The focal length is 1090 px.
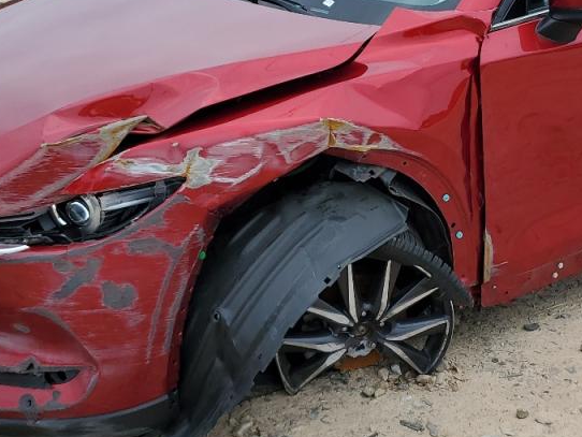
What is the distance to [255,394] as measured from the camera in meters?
3.45

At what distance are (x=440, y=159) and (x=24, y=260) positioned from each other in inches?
47.2

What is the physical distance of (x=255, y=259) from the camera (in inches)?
117

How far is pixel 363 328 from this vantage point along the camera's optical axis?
331 centimetres

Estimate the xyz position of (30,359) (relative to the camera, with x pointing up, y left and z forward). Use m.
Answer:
(-0.36, 0.67, 2.92)

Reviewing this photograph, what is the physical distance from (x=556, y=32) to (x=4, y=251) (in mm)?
1715

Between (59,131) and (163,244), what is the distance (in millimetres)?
395

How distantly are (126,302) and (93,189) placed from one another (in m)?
0.31

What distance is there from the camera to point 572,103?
3.39 m

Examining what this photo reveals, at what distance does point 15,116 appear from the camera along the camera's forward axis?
9.75 ft

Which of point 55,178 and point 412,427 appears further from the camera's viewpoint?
point 412,427

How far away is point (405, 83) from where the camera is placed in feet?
10.1

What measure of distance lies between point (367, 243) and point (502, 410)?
2.49 ft

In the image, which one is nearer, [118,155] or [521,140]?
[118,155]

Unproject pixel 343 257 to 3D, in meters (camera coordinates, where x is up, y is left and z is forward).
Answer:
(-0.10, -0.14, 3.00)

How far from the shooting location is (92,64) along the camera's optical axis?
315 centimetres

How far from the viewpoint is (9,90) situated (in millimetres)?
3126

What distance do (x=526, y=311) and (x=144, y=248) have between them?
1.72 metres

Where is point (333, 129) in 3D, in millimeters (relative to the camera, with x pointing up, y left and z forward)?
(245, -117, 2981)

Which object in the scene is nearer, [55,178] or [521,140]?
[55,178]

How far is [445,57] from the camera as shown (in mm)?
3143
